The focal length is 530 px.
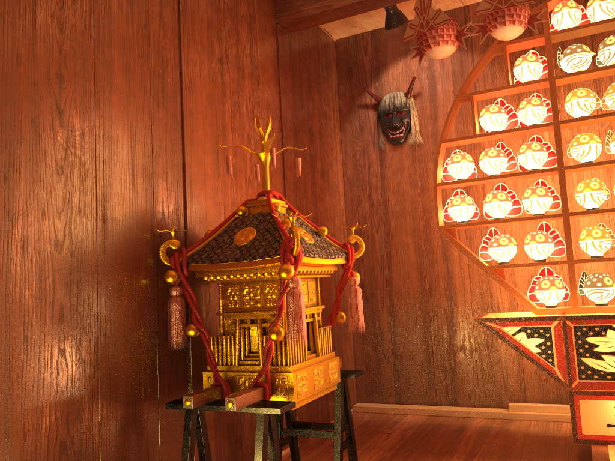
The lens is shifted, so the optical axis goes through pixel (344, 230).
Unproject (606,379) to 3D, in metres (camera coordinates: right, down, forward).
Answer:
(1.11, 0.63, 2.26)

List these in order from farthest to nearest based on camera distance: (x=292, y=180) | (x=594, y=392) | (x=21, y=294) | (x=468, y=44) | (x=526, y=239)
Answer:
(x=468, y=44)
(x=292, y=180)
(x=526, y=239)
(x=594, y=392)
(x=21, y=294)

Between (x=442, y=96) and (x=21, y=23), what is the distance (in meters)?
2.45

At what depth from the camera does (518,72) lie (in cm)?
262

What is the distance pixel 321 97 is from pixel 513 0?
1422 mm

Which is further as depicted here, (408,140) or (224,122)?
(408,140)

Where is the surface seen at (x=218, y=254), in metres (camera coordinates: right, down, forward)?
(-0.46, 0.09, 1.93)

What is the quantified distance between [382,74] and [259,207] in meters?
1.89

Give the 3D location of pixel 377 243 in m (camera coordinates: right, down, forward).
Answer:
(0.22, 0.09, 3.52)

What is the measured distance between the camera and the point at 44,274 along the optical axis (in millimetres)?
1544

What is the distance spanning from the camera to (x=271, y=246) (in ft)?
6.06

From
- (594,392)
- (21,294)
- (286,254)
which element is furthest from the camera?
(594,392)

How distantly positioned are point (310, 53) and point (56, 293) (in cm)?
231

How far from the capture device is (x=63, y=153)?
164cm

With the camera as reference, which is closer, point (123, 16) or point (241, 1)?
point (123, 16)

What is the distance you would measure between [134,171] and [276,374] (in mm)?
881

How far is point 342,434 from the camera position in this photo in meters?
2.19

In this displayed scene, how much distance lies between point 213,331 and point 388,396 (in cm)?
160

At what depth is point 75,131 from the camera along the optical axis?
1.69 m

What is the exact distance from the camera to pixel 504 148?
2715 millimetres

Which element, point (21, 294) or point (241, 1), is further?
point (241, 1)

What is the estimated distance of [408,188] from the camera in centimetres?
346

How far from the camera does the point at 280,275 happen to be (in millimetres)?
1724
